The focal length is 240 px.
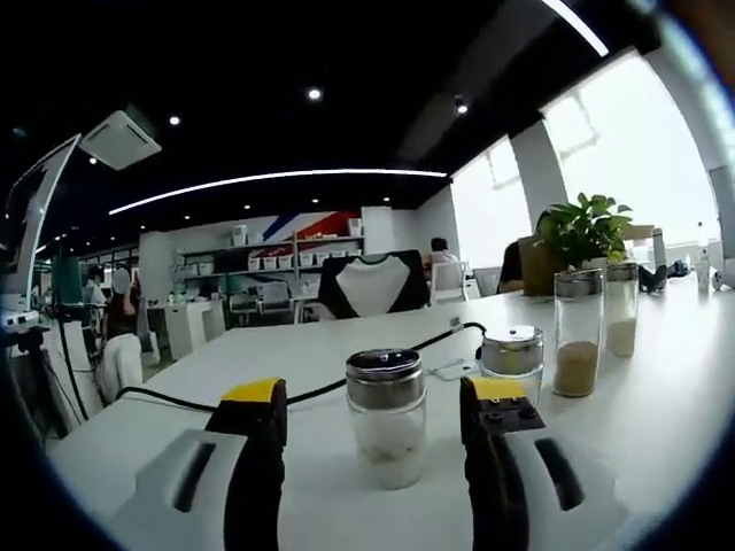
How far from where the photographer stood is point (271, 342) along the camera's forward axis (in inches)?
21.52

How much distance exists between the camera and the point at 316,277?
467.3cm

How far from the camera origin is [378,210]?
526.1cm

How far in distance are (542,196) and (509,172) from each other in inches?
28.48

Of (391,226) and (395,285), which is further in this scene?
(391,226)

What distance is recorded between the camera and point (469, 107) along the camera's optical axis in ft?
7.63

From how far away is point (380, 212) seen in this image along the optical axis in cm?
526.3

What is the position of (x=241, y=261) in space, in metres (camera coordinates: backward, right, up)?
(-4.391, -2.724, 0.270)

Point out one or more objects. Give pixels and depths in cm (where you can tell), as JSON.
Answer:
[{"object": "black cable", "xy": [333, 386]}, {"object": "white table", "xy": [666, 436]}, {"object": "short seasoning bottle", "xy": [386, 418], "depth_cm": 11.1}, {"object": "potted plant", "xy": [583, 230]}]

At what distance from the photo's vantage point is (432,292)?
241.5 centimetres

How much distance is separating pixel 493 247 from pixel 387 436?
3613mm

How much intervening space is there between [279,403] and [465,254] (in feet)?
13.81

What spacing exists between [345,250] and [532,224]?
3.59 m

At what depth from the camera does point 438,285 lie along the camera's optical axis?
242.0cm

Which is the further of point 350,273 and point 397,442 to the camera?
point 350,273

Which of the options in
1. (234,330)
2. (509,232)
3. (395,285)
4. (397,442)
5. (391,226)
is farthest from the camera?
(391,226)

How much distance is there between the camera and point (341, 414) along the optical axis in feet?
0.70

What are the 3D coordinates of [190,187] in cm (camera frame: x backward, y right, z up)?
(-305.1, -319.1, 149.5)
